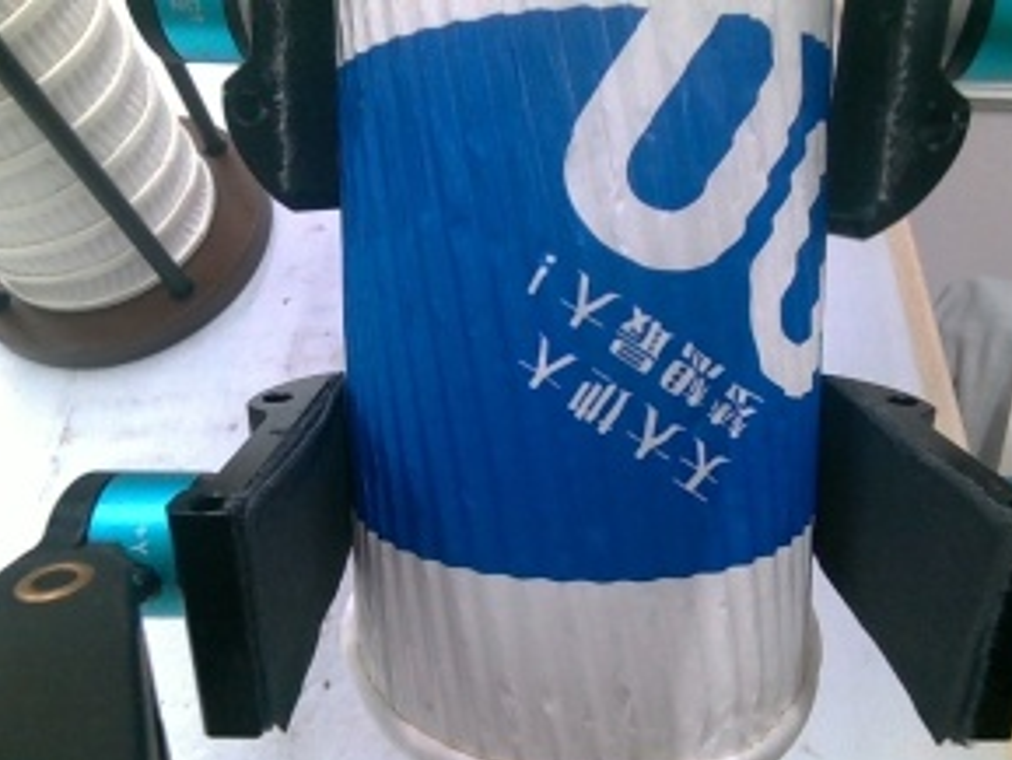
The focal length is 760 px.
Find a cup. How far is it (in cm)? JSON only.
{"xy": [583, 351], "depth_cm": 7.0}
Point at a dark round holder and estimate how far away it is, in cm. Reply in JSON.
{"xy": [127, 299], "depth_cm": 24.4}
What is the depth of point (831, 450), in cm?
9.1
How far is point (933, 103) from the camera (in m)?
0.09
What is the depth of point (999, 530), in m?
0.06
